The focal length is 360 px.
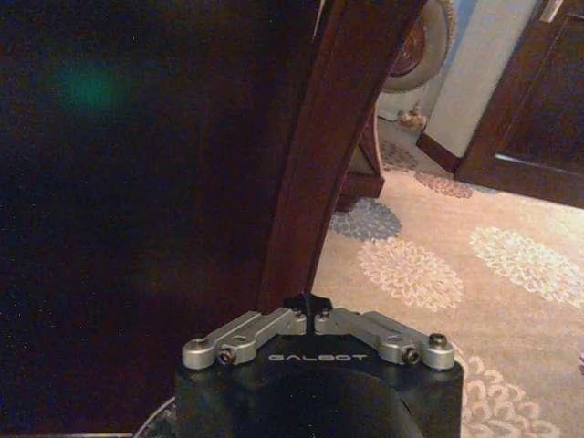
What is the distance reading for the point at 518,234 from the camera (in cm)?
149.0

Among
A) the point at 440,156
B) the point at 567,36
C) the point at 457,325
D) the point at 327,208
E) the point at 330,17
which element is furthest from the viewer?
the point at 440,156

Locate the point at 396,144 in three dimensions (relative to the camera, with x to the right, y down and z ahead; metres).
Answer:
(0.693, -0.491, 2.280)

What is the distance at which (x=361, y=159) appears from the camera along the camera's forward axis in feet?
3.93

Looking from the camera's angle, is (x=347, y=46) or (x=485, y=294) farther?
(x=485, y=294)

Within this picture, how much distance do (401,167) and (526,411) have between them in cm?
135.9

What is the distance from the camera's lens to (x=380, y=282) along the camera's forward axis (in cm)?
102.4

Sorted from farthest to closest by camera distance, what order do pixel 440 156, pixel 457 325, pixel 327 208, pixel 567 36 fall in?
1. pixel 440 156
2. pixel 567 36
3. pixel 457 325
4. pixel 327 208

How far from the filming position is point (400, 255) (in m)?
1.17

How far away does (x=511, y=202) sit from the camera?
180.6 centimetres

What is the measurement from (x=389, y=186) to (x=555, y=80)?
90.5cm

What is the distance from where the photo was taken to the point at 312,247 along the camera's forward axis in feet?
1.43

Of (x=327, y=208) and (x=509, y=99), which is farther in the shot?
(x=509, y=99)

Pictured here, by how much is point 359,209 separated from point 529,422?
2.752 ft

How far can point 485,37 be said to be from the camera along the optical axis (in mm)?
1831

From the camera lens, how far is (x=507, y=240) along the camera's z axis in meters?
1.42

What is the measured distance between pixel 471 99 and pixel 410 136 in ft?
2.04

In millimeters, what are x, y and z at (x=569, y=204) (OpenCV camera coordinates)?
(1531, -89, 1921)

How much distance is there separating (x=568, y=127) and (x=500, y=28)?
1.924 feet

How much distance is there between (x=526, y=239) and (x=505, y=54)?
912mm

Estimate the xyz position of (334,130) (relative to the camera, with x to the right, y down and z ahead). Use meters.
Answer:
(0.045, -0.088, 0.346)

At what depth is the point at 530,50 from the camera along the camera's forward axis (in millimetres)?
1577

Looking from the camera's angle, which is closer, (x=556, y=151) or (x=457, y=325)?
(x=457, y=325)
